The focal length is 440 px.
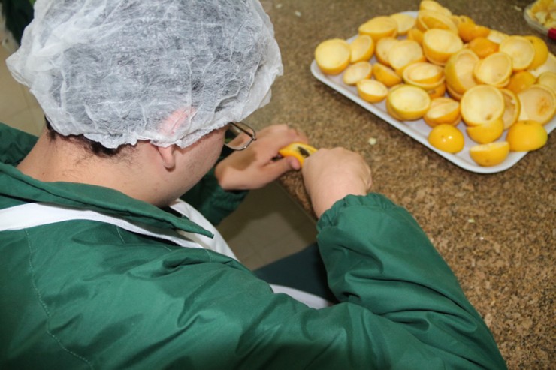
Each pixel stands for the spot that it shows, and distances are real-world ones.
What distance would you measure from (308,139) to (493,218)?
1.23 feet

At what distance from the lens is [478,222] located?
75 cm

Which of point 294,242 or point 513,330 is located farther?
point 294,242

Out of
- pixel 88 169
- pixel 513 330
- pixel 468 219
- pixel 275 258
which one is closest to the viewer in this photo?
pixel 88 169

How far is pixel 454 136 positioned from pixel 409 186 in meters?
0.12

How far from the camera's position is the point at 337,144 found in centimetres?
89

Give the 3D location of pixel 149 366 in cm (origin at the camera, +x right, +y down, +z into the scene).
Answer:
(-13, 18, 45)

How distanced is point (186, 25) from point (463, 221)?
553 mm

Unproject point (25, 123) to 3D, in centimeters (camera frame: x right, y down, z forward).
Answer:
(-101, -25, 178)

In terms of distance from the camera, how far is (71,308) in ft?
1.47

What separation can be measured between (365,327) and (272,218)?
1279 mm

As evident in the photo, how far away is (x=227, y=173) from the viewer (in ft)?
2.99

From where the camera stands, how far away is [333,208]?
66 centimetres

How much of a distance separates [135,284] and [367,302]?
29 centimetres

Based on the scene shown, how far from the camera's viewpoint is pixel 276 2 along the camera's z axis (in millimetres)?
1209

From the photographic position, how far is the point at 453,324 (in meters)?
0.54

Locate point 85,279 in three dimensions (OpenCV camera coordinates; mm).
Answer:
(-198, 97, 458)

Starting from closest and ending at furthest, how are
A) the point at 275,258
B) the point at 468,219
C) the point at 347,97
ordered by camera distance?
the point at 468,219 < the point at 347,97 < the point at 275,258

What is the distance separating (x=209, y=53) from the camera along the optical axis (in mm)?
510

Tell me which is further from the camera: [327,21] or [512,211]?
[327,21]

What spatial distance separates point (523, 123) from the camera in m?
0.81

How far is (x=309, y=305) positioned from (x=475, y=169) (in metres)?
0.41

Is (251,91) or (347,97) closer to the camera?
(251,91)
